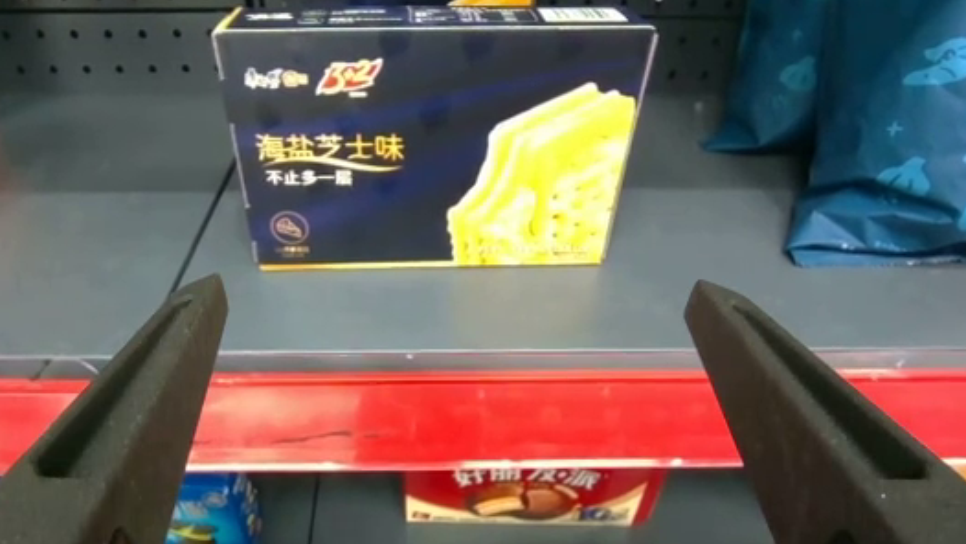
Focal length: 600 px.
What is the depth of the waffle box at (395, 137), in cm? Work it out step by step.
Real span ≈ 20.4 cm
Edge pixels: (233, 140), (632, 133)
Span in the image = √((632 - 233)² + (140 - 133)²) = 399 px
Distance from the camera = focal length · real span / span in the image = 600 · 20.4 / 399 = 30.7 cm
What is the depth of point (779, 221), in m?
0.380
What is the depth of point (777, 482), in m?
0.093
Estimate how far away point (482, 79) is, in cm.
29.1
